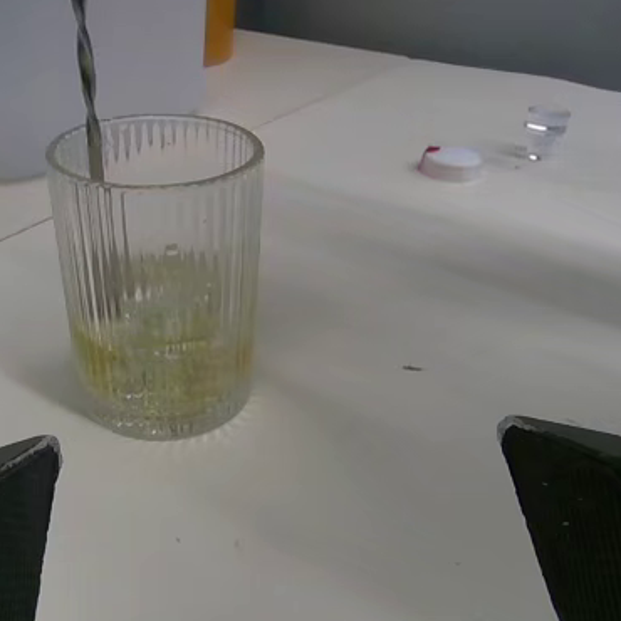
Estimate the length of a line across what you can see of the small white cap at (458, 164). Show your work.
Actual size ≈ 3.9 cm
Opposite edges: (420, 163), (482, 166)
Size in the image = sqrt((482 - 420)^2 + (166 - 163)^2) = 62 px
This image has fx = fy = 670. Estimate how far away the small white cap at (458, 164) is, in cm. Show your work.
Depth = focal length * actual size / size in the image = 670 * 3.9 / 62 = 42.1 cm
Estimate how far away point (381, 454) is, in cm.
23.6
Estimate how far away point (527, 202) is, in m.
0.41
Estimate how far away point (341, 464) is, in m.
0.23
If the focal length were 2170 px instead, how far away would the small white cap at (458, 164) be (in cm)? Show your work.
Depth = focal length * actual size / size in the image = 2170 * 3.9 / 62 = 136.5 cm
